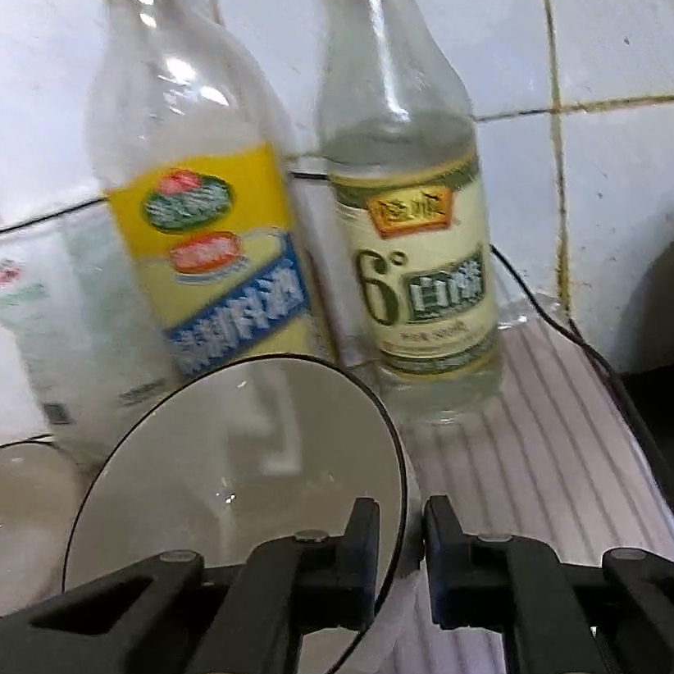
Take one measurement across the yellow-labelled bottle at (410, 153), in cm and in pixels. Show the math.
Physical size: about 6.0 cm
Edges: (329, 166), (475, 144)
Size in the image = sqrt((475 - 329)^2 + (166 - 144)^2) = 148 px
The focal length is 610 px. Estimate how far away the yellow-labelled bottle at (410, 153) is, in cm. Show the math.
Depth = focal length * physical size / size in the image = 610 * 6.0 / 148 = 24.7 cm
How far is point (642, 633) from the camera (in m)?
0.072
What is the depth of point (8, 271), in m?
0.282
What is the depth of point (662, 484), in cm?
26.7
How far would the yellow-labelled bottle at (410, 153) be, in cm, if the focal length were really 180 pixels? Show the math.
Depth = focal length * physical size / size in the image = 180 * 6.0 / 148 = 7.3 cm
